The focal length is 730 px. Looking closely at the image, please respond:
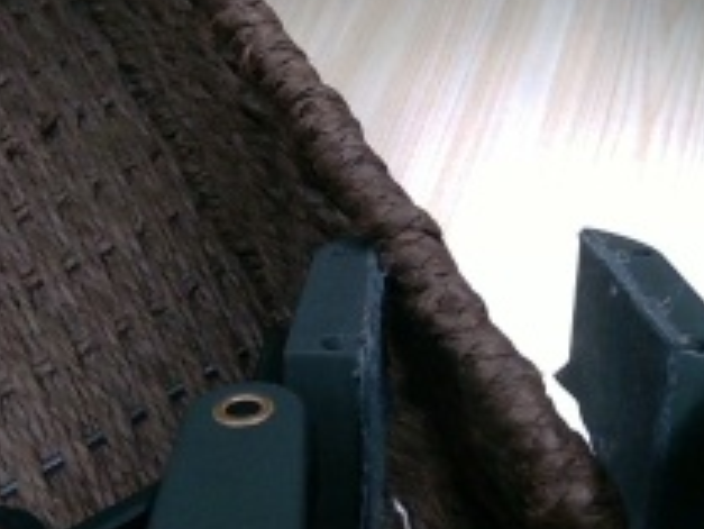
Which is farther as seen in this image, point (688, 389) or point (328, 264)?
point (328, 264)

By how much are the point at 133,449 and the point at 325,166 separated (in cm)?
12.0

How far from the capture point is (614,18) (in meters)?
0.29

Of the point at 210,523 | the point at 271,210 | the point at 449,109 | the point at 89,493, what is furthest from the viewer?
the point at 449,109

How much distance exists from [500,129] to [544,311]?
73 mm

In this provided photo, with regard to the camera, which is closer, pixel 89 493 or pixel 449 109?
pixel 89 493

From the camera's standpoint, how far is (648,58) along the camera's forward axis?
0.915 ft

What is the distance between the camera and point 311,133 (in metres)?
0.11

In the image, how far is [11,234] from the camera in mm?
223

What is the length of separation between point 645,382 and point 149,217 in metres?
0.18

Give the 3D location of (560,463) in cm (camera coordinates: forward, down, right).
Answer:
(8.2, 2.2, 2.4)

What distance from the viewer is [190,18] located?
0.16 m

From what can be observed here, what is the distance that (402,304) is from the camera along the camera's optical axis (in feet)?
0.32

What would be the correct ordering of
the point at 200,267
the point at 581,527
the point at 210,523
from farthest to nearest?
the point at 200,267 → the point at 581,527 → the point at 210,523

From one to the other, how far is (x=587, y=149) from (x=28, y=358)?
0.19m

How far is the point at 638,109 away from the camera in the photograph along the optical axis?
0.872ft

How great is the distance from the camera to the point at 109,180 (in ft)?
0.76

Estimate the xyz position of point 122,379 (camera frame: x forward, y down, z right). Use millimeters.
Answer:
(206, 31, -62)

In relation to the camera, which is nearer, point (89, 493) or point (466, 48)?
point (89, 493)

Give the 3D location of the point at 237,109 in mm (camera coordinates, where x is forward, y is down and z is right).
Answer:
(157, -33, -24)

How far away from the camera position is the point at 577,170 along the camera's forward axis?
251 mm

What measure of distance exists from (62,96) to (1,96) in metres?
0.02
